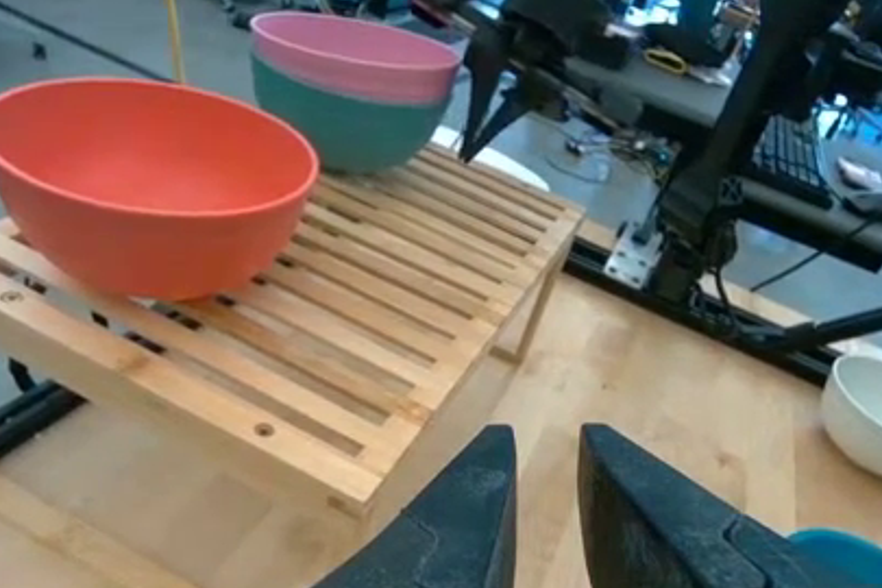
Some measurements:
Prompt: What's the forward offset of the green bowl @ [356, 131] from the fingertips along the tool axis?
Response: 40.6 centimeters.

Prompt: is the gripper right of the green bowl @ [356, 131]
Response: Yes

